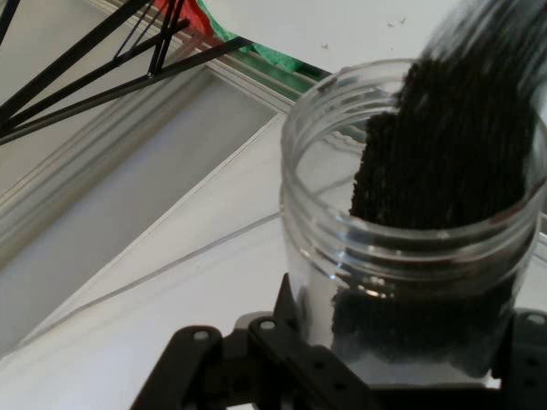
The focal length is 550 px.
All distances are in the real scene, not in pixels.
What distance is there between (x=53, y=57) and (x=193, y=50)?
47.0 centimetres

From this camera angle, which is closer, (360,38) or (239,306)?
(360,38)

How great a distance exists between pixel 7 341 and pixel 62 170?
0.345 meters

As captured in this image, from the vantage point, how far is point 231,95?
111.1cm

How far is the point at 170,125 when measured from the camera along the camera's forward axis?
1.143 metres

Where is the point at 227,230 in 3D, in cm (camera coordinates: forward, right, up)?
(86.4, -7.3, -4.1)

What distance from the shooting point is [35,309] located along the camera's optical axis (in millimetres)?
929

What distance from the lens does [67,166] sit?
1097 mm

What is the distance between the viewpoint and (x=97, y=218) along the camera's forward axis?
3.380ft

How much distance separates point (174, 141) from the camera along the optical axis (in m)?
1.095

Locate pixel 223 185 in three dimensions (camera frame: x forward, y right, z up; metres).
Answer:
(0.941, -0.086, 0.034)

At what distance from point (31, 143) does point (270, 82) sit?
0.566 metres

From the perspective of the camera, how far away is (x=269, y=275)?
30.24 inches

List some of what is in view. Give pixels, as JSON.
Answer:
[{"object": "jar", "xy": [414, 229]}]

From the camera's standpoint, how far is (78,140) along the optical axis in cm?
112.4

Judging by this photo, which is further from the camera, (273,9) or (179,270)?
(179,270)

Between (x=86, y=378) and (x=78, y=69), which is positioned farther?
(x=78, y=69)

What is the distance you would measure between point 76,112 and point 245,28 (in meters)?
0.289
